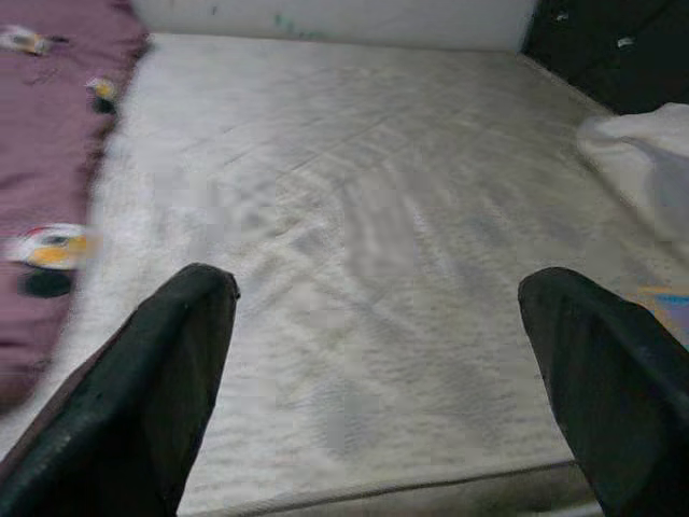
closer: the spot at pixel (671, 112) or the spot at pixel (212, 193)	The spot at pixel (212, 193).
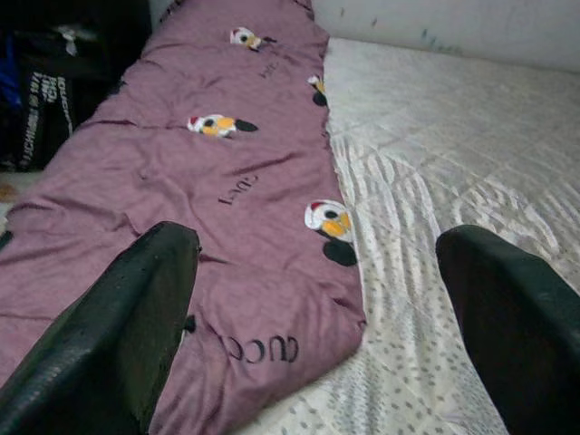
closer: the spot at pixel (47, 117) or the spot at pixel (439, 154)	The spot at pixel (439, 154).
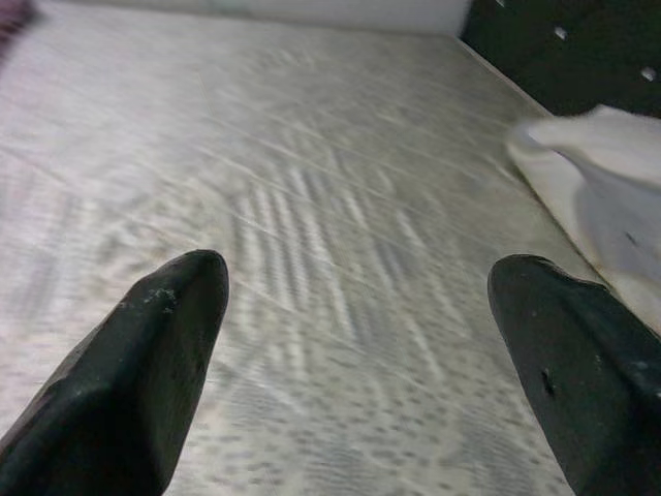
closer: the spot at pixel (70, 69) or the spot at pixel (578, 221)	The spot at pixel (578, 221).
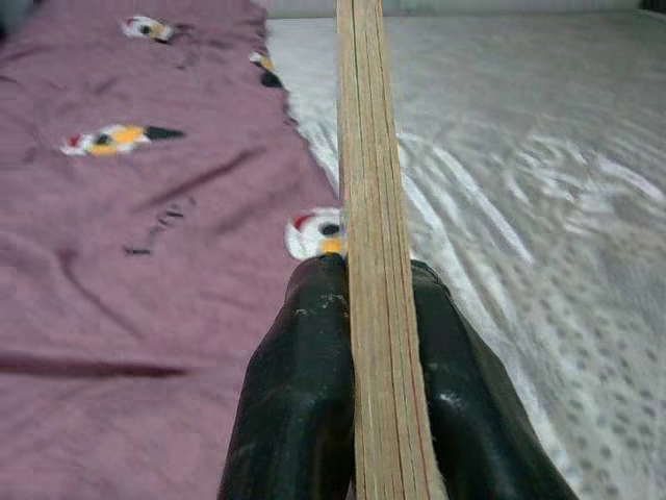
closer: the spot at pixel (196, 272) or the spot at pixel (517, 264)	The spot at pixel (196, 272).
